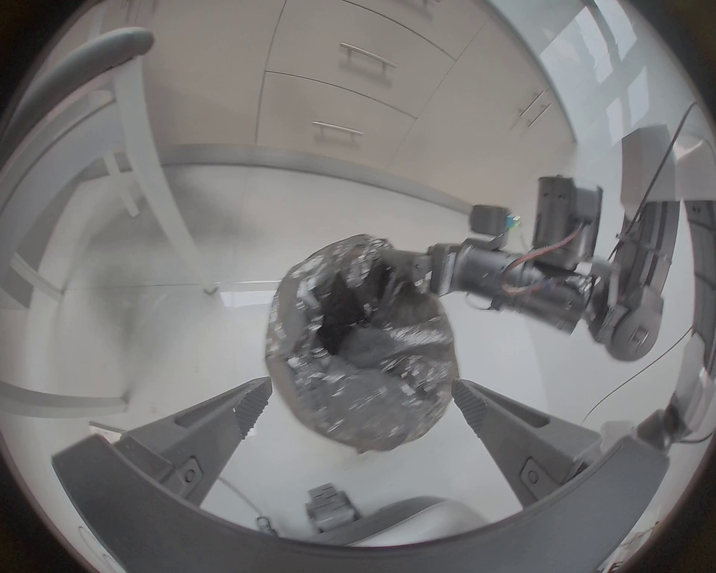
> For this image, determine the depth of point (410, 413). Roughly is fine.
16 centimetres
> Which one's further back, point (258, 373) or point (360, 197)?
Point (360, 197)
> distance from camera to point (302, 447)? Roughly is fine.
31 centimetres
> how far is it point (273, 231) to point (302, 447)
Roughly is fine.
52 centimetres
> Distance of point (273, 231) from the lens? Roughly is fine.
49 centimetres
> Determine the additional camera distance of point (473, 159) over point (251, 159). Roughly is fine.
8 centimetres
